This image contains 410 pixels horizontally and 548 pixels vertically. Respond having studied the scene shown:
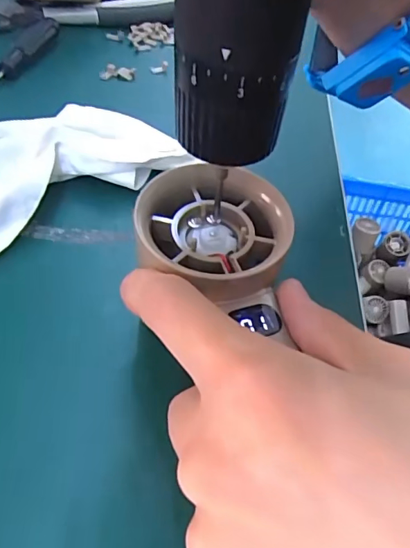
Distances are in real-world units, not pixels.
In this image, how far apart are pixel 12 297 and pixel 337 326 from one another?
0.14 metres

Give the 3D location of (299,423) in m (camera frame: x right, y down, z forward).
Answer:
(0.020, 0.032, 0.097)

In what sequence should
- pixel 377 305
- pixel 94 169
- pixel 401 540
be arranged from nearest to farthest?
pixel 401 540 → pixel 94 169 → pixel 377 305

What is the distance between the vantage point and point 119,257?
230 mm

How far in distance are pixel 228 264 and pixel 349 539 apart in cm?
10.1

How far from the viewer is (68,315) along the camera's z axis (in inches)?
8.06

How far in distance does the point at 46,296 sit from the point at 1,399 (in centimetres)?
4.9

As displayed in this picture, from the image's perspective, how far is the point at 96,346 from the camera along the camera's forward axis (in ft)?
0.65

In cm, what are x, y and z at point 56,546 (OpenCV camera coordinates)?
(-5.1, 9.5, 15.6)

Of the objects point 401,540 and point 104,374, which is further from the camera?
point 104,374

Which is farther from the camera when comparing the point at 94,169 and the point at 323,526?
the point at 94,169

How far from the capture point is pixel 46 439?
0.17 metres

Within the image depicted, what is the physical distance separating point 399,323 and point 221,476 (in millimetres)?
867

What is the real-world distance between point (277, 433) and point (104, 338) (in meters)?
0.12

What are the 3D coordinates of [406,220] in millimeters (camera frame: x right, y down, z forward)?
(415, -106, 964)

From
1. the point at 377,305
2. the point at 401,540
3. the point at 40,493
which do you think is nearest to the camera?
the point at 401,540

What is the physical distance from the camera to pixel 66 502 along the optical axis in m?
0.17

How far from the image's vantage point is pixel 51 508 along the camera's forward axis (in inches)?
6.42

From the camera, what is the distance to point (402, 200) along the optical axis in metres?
0.94

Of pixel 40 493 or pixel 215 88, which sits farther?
pixel 40 493

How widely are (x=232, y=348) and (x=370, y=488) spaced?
0.04m

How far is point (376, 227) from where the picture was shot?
0.94 meters

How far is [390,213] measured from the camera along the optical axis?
0.96m
